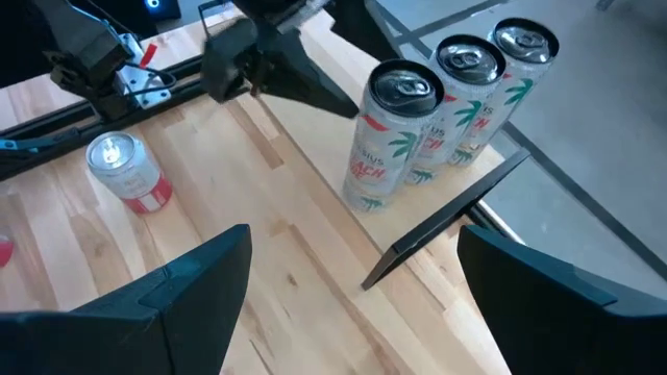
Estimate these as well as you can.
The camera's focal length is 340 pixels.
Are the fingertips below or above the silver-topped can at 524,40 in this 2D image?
Below.

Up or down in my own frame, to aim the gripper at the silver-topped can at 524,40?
Up.

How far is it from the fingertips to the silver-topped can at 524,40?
26.2cm.

